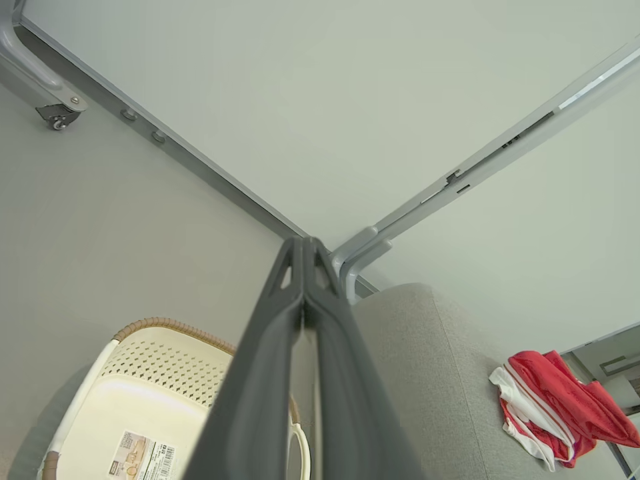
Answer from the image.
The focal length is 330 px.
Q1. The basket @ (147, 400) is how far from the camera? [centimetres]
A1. About 48.0 cm.

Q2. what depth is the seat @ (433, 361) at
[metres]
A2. About 0.590 m.

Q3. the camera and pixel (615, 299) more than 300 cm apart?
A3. No.

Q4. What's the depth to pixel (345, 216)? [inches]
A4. About 36.3 in.

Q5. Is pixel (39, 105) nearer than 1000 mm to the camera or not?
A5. Yes.

